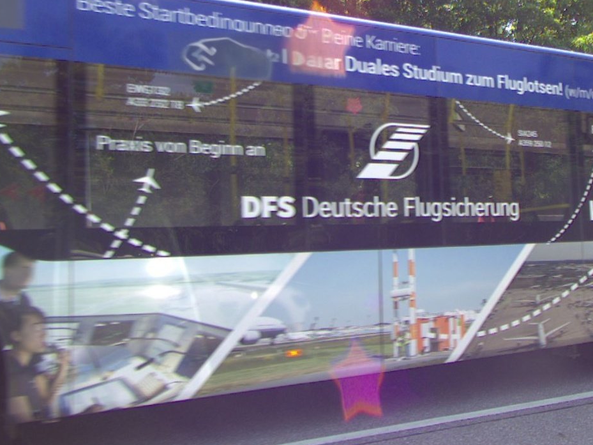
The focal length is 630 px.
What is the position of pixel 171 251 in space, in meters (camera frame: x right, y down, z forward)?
(-0.76, 0.17, 4.02)

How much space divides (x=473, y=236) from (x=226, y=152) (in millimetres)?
2072

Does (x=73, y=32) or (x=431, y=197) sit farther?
(x=431, y=197)

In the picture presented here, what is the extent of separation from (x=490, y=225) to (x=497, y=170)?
443 millimetres

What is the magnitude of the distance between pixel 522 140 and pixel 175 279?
5.72 meters

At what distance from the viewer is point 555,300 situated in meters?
5.24

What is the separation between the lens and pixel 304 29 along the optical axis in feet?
14.6

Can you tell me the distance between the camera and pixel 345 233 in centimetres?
456

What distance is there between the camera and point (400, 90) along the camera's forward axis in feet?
15.5

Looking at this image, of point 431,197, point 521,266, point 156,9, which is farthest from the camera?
point 521,266

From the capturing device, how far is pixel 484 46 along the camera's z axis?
5045 millimetres

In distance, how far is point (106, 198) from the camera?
390 cm

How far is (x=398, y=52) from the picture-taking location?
15.6 ft

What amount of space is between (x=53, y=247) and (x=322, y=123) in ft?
12.3

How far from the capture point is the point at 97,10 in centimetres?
395

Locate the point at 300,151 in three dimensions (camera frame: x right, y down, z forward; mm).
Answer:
(34, -485, 4454)

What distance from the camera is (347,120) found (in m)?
6.93

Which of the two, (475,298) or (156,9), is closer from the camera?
(156,9)

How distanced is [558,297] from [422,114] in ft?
6.54

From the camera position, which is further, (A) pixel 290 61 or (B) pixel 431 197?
(B) pixel 431 197

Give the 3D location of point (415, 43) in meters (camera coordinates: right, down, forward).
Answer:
(0.93, -1.35, 4.81)

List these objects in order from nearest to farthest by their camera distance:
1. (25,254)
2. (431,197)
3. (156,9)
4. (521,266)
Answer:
(25,254) → (156,9) → (431,197) → (521,266)

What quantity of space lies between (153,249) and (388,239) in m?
1.69
